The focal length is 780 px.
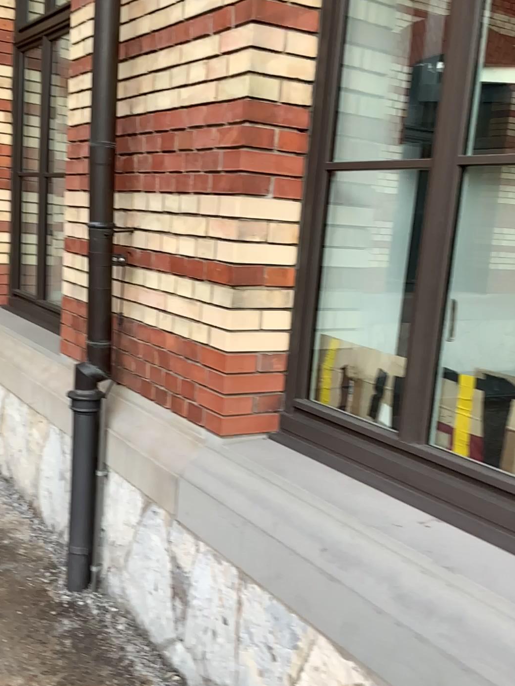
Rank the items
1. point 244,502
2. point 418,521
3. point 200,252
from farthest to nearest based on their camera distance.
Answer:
1. point 200,252
2. point 244,502
3. point 418,521

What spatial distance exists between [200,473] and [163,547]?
0.36m

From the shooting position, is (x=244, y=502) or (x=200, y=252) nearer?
(x=244, y=502)

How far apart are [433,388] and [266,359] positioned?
601 millimetres

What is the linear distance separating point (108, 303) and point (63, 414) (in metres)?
0.77

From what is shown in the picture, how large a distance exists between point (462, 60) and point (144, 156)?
121 centimetres

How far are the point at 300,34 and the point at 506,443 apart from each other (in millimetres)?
1386

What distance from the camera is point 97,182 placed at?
295 cm

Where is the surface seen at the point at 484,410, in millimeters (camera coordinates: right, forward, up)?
(591, 2068, -177)

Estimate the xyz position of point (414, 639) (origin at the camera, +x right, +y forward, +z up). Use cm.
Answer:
(34, 170, -64)

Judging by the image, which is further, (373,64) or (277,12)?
(373,64)

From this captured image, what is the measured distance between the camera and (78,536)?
314 centimetres

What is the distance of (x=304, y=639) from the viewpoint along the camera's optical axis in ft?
6.67

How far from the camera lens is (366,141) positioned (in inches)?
108

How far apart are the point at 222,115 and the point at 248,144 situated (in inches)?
6.2

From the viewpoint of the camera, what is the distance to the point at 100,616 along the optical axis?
116 inches

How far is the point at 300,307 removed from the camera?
102 inches

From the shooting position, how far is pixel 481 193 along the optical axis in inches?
103

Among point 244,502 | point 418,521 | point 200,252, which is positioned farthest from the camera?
point 200,252

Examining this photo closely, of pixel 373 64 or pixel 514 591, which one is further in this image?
pixel 373 64

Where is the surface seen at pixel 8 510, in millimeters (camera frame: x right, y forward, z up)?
(-1239, 3841, -833)

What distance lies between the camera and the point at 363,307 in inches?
113

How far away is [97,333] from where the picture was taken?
302 cm
